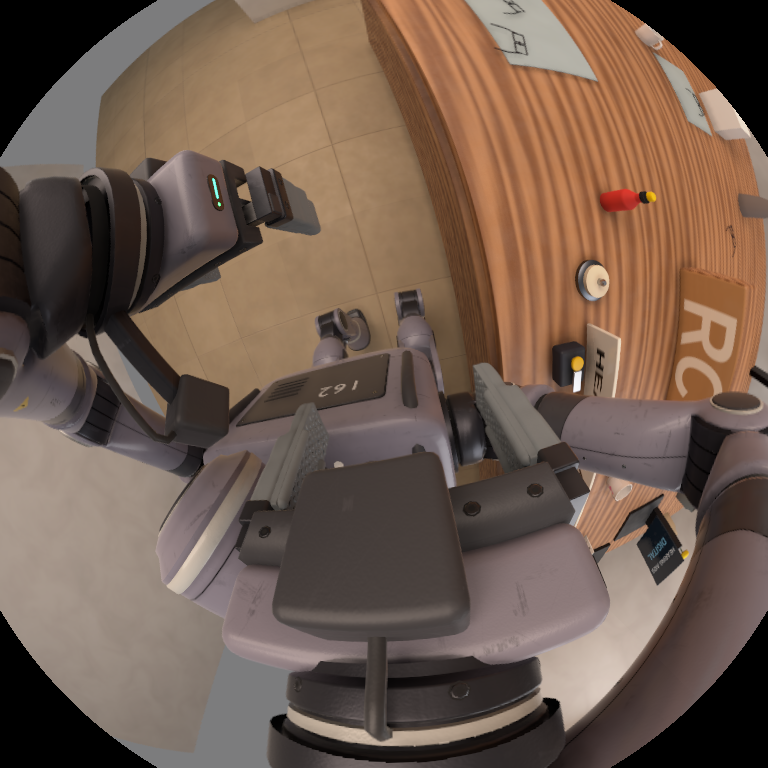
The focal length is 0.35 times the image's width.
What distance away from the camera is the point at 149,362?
0.073 meters

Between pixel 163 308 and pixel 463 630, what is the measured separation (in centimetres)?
223.0

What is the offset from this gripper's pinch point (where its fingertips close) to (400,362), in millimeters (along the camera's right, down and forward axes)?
(17, -43, 234)

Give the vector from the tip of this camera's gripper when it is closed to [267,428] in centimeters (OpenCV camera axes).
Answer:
(-15.1, 4.3, 15.0)

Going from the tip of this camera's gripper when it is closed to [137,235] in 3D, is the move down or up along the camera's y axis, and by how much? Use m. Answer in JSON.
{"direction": "up", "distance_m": 0.062}

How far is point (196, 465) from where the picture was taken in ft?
1.116

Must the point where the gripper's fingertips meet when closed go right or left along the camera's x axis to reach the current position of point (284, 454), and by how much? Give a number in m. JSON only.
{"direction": "left", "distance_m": 0.054}

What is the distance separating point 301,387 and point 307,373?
0.060 metres

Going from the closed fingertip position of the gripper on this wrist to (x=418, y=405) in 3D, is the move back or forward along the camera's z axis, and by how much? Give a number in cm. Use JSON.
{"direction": "forward", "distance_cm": 12.2}

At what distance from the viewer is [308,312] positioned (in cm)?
143.4

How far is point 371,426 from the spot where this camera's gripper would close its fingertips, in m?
0.112

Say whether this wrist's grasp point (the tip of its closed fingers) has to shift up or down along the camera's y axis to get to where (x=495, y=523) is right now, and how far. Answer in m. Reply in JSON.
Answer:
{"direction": "down", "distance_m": 0.022}

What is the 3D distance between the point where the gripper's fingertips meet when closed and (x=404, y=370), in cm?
16.7

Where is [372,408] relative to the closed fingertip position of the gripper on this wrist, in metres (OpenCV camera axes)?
(-0.020, 0.014, 0.128)

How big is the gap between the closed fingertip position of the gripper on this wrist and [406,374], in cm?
15.4

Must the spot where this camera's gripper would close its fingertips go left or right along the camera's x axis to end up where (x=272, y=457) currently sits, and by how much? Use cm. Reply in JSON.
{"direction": "left", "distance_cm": 6.0}

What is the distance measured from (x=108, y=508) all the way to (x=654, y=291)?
11.156 feet

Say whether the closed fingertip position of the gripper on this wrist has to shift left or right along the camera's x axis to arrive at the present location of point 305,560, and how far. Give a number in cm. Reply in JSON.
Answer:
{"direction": "left", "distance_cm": 2.1}

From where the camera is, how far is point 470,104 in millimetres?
339

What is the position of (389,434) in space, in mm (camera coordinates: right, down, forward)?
(5, 50, 263)
